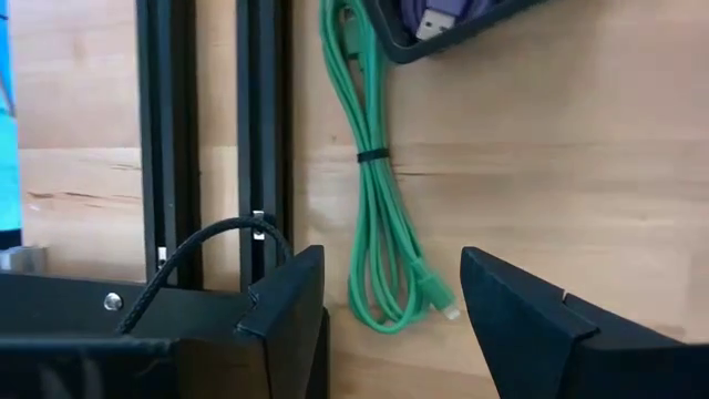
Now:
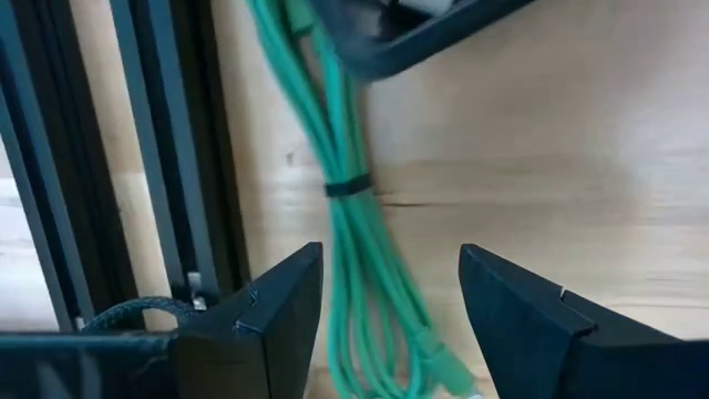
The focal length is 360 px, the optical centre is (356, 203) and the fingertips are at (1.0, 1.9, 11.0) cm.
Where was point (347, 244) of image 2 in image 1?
[369, 198]
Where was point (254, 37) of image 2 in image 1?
[320, 52]
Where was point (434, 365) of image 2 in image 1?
[425, 284]
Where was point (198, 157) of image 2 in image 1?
[274, 131]
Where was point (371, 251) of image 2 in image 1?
[387, 203]
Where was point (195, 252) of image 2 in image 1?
[263, 198]
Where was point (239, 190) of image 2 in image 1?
[294, 161]
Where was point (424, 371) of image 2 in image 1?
[418, 292]
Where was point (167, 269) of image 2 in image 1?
[239, 211]
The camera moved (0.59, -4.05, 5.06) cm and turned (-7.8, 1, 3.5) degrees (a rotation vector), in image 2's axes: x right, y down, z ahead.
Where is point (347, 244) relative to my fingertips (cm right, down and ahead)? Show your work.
In image 1: (369, 198)
Lens distortion: small
Corrected for the turn = (369, 198) rotated by (7.8, -1, -3.5) degrees = (361, 148)
Shift in y = 148 - 244 = -96 px
Pixels from centre = 148 - 203 = -55 px
Depth = (focal length * move down - pixels from centre * move ahead) / shift = (360 * (-4.05) - (-55) * 5.06) / (-96) = (-1458 - (-278.3)) / (-96) = -1179.7 / (-96) = 12.3 cm
Right of the camera = (x - centre x) * depth / focal length = (347 - 356) * 12.3 / 360 = -0.3 cm
Down from the camera = (y - centre y) * depth / focal length = (244 - 203) * 12.3 / 360 = 1.4 cm
From the fingertips = (right, down, depth) - fingertips = (-0.3, 1.4, 12.3) - (1.0, 1.9, 11.0) = (-1.3, -0.5, 1.3) cm
If I closed now, would that point be between the fingertips? maybe
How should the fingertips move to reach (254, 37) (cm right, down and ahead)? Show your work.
In image 1: (320, 52)
Lens distortion: small
Corrected for the turn = (320, 52) rotated by (7.8, -1, -3.5) degrees = (299, -7)
Shift in x = 299 - 254 = 45 px
Pixels from centre = 299 - 356 = -57 px
Depth = (focal length * move right - pixels from centre * move ahead) / shift = (360 * 0.59 - (-57) * 5.06) / 45 = (212.4 - (-288.42)) / 45 = 500.82 / 45 = 11.1 cm
Right of the camera = (x - centre x) * depth / focal length = (254 - 356) * 11.1 / 360 = -3.1 cm
Down from the camera = (y - centre y) * depth / focal length = (37 - 203) * 11.1 / 360 = -5.1 cm
From the fingertips = (right, down, depth) - fingertips = (-3.1, -5.1, 11.1) - (1.0, 1.9, 11.0) = (-4.1, -7.0, 0.1) cm
If I closed now, would that point be between the fingertips? no
